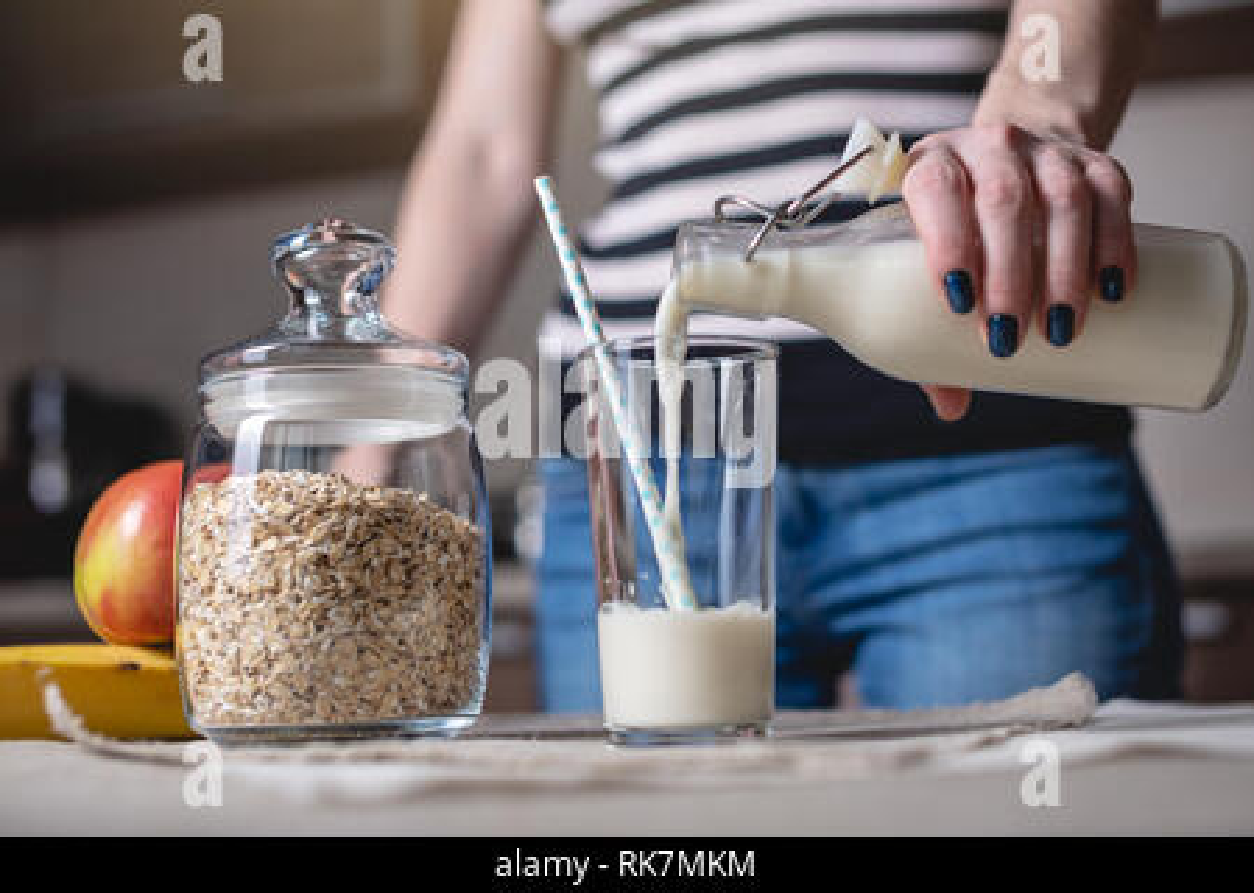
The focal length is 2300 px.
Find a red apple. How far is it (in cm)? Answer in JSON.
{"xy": [129, 556], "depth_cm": 98.9}
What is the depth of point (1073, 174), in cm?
88.2
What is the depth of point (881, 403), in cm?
123.1
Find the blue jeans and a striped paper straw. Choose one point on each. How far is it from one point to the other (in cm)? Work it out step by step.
Blue jeans: at (923, 579), depth ≈ 119.8 cm
Striped paper straw: at (615, 406), depth ≈ 91.8 cm
Offset across the image ≈ 18.0 cm
Depth offset = 119.8 − 91.8 = 28.0 cm
Total distance = √(offset across the image² + depth offset²) = √(18.0² + 28.0²) = 33.3 cm
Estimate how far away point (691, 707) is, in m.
0.908
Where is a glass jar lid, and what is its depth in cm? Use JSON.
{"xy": [333, 344], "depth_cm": 91.6}
